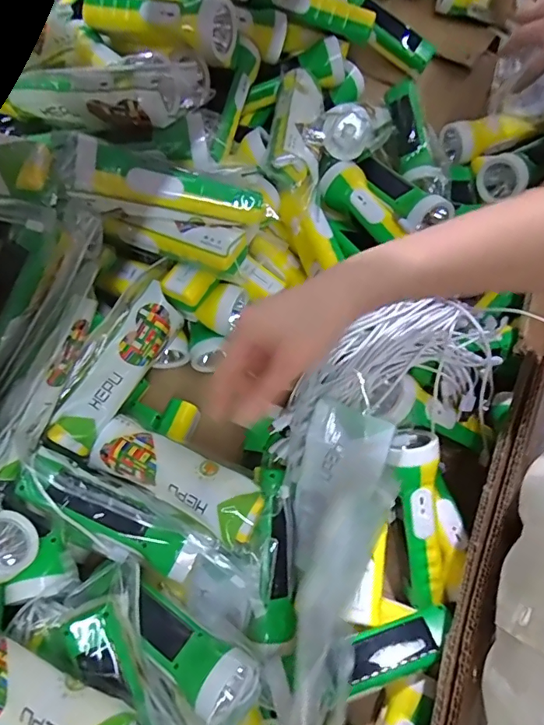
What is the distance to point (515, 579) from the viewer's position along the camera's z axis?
0.970ft

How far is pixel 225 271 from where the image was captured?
441 mm

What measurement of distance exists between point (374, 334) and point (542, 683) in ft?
0.88

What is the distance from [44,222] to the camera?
35.9cm

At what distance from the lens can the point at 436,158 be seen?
60.4 centimetres

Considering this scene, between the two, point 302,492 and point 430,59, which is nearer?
point 302,492

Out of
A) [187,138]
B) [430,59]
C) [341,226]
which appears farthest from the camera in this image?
[430,59]

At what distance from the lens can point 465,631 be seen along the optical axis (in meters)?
0.36

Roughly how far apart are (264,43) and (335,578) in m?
0.58

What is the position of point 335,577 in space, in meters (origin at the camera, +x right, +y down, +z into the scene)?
(0.048, 0.163, 0.355)

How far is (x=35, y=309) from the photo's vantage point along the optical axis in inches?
15.36

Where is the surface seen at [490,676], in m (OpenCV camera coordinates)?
(0.134, 0.192, 0.283)

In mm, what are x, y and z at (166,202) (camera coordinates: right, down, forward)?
(-94, -141, 431)

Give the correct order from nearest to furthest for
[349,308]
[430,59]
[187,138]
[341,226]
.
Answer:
[349,308], [187,138], [341,226], [430,59]

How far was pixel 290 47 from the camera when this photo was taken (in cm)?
64.8

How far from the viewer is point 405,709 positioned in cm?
40.0

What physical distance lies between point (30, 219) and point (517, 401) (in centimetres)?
41.7

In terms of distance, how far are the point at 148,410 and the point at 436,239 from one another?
0.34 m

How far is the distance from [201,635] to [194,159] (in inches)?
16.67

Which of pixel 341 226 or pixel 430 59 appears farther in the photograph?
pixel 430 59

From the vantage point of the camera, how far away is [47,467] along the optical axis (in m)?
0.42
